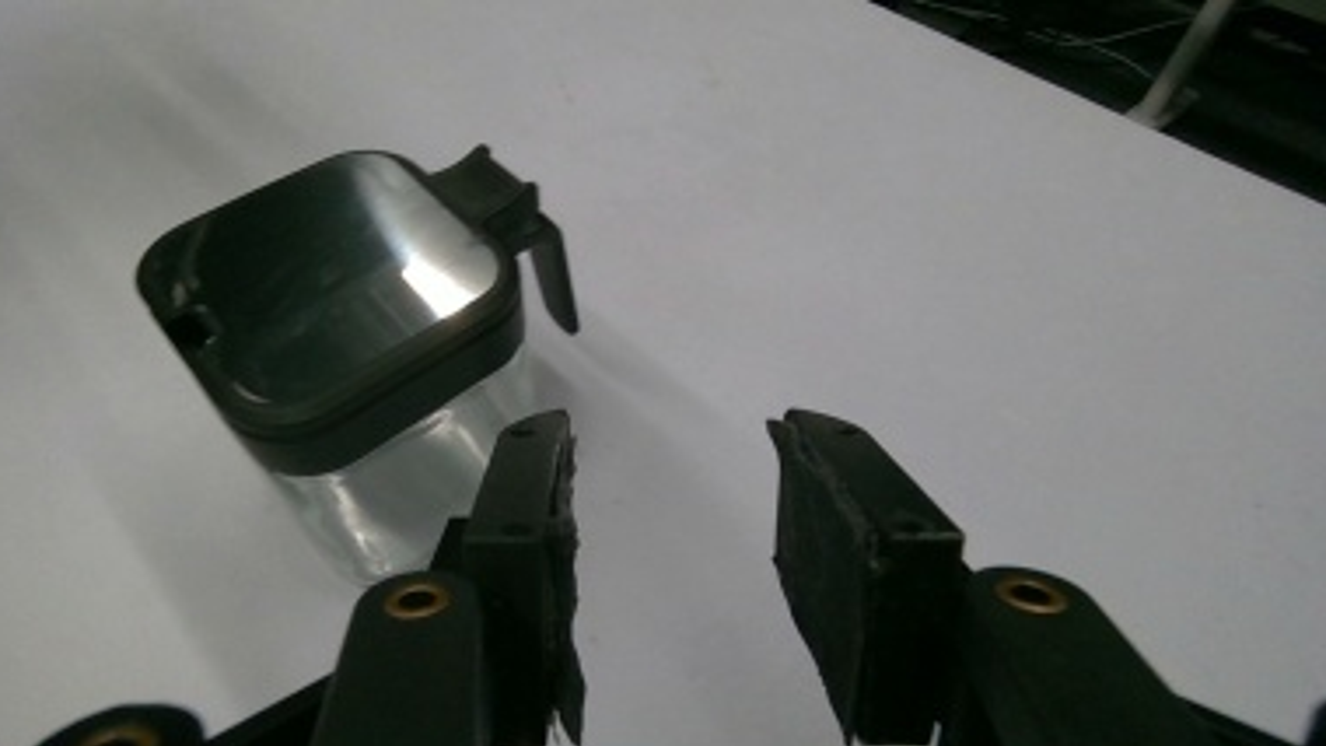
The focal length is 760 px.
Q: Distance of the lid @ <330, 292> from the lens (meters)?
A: about 0.170 m
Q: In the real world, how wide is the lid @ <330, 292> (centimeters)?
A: about 9.1 cm
